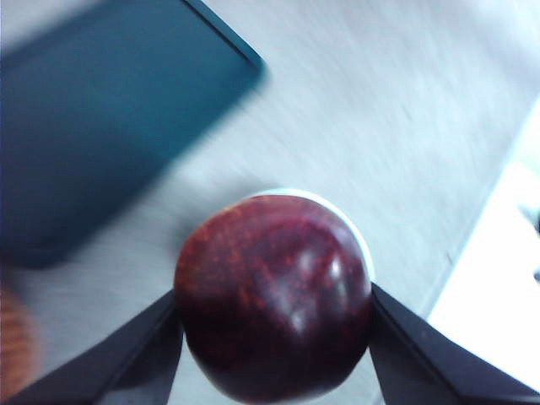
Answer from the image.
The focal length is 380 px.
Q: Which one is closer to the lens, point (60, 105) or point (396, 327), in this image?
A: Point (396, 327)
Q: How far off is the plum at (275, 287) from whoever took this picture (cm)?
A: Approximately 10.0 centimetres
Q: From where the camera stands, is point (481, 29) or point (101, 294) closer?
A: Point (101, 294)
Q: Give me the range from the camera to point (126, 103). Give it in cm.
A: Approximately 32.3 centimetres
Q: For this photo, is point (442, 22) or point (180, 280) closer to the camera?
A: Point (180, 280)
